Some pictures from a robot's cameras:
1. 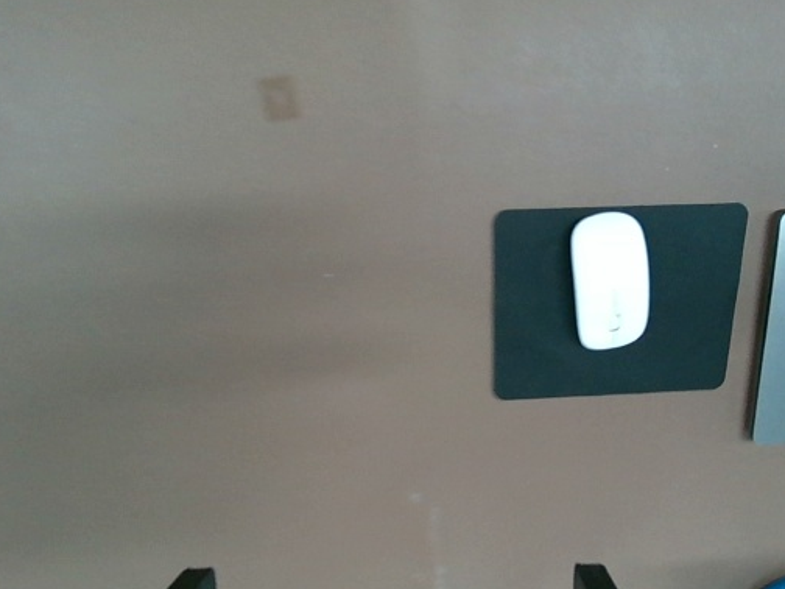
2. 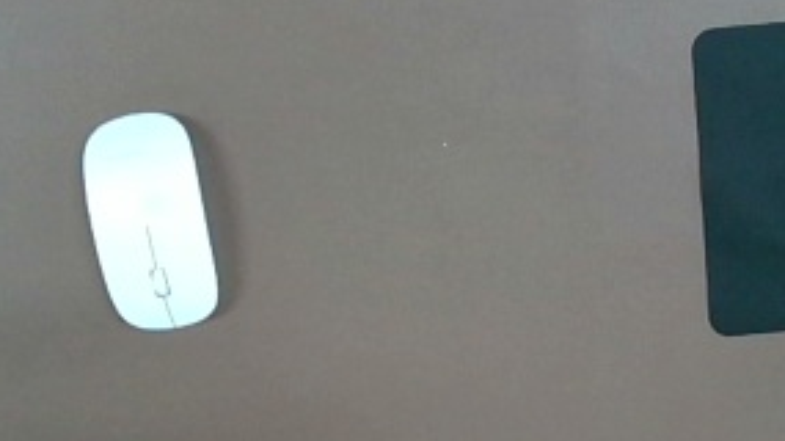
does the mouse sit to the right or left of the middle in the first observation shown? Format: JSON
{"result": "right"}
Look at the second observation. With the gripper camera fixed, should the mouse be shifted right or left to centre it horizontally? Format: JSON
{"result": "right"}
